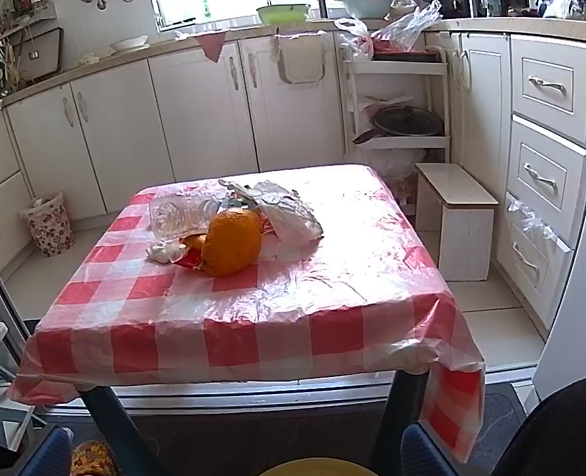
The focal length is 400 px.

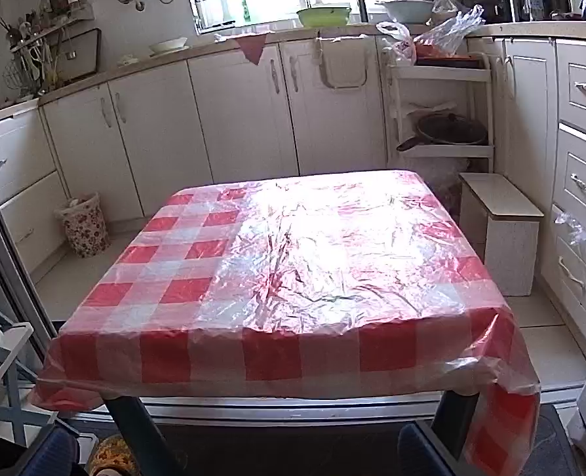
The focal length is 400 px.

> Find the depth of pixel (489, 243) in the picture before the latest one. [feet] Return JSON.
{"value_ft": 3.7}
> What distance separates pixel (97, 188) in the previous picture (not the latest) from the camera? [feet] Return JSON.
{"value_ft": 5.6}
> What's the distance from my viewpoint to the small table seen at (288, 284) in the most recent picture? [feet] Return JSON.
{"value_ft": 1.5}
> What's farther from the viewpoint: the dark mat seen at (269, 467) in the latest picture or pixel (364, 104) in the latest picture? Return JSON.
{"value": "pixel (364, 104) in the latest picture"}
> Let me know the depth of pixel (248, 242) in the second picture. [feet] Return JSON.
{"value_ft": 1.9}
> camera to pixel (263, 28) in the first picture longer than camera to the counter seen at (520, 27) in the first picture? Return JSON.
{"value": true}
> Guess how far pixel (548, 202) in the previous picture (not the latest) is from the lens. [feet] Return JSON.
{"value_ft": 2.7}
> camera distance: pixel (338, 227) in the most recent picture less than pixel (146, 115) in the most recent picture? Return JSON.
{"value": true}
